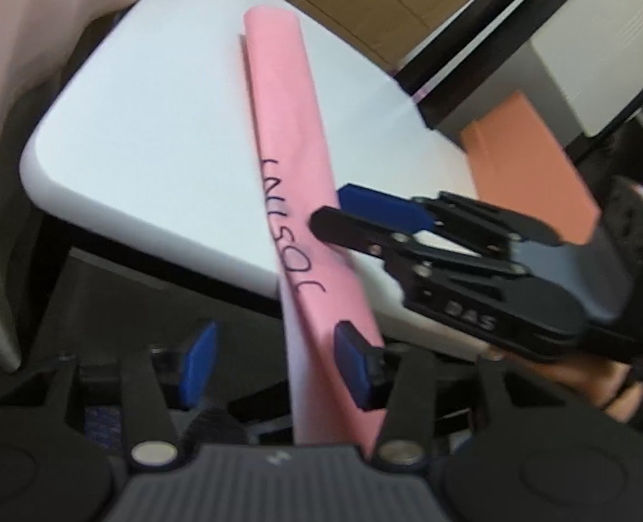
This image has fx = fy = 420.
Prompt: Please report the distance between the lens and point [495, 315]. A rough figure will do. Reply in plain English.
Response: From the viewpoint of this photo, point [495, 315] is 17 centimetres away.

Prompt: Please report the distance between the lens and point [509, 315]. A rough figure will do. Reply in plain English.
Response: From the viewpoint of this photo, point [509, 315] is 16 centimetres away.

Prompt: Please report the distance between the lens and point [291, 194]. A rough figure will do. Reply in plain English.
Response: From the viewpoint of this photo, point [291, 194] is 21 centimetres away.

